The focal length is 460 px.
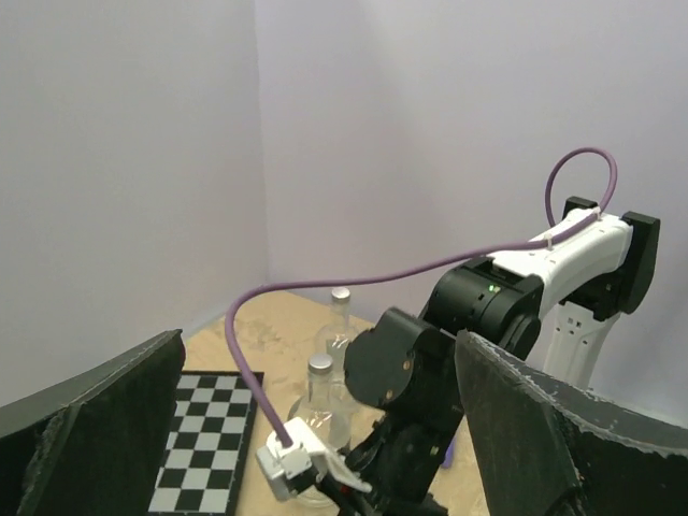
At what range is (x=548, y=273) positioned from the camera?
0.398 metres

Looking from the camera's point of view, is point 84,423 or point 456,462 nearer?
point 84,423

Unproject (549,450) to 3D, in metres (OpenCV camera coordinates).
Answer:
(0.036, 0.034, 0.081)

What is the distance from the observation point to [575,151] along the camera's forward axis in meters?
0.742

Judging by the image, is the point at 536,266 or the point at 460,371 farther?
the point at 536,266

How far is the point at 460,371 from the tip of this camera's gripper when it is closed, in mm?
45

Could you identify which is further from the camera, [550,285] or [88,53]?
[88,53]

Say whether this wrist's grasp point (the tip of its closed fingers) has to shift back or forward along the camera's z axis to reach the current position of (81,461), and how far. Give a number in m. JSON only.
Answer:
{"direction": "back", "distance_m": 0.060}

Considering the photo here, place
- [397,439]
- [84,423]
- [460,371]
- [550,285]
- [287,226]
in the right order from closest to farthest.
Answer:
[84,423] → [460,371] → [397,439] → [550,285] → [287,226]

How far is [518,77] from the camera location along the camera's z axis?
785 mm

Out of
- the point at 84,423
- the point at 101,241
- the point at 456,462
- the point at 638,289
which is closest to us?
the point at 84,423

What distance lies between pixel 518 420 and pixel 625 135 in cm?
79.1

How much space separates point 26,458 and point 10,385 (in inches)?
34.27

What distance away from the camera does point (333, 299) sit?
764 mm

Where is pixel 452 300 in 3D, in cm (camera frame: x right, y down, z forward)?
(8.9, 3.5, 38.3)

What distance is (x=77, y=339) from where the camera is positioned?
843 millimetres

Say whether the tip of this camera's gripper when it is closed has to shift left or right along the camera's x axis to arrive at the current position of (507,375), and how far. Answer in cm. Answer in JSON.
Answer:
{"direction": "right", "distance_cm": 4.4}

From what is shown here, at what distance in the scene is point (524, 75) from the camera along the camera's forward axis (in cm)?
77.9

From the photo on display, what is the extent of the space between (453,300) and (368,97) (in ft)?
2.211

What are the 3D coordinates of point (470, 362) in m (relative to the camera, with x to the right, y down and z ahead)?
(0.035, 0.029, 0.130)

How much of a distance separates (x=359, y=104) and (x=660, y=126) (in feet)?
1.756

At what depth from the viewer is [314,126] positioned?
3.421 ft

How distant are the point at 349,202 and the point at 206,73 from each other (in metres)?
0.405

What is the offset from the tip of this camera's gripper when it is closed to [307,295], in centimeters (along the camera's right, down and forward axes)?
(-8.7, 7.2, 107.4)

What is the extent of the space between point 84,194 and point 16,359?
0.974 ft

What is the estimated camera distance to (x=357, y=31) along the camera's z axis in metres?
0.909

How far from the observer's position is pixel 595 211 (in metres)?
0.484
